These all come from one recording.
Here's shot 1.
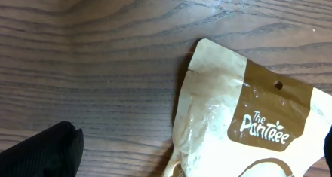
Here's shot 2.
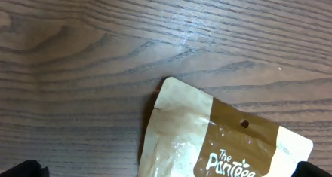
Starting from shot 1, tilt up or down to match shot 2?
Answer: up
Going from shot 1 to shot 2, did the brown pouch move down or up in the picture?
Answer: down
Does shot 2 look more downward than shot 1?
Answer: no
